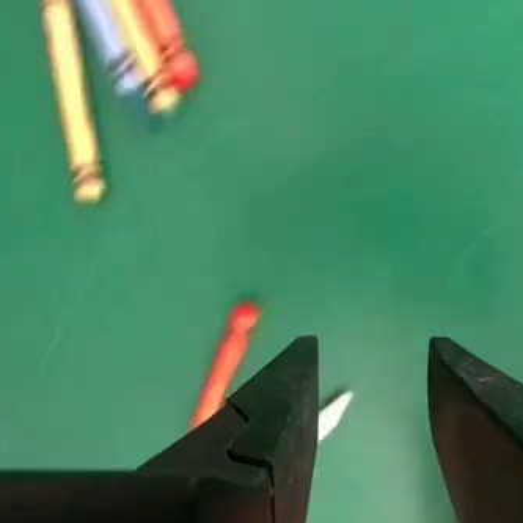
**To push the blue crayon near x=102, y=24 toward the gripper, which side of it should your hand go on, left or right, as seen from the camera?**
left

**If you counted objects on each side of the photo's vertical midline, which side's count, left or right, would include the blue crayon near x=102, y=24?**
left

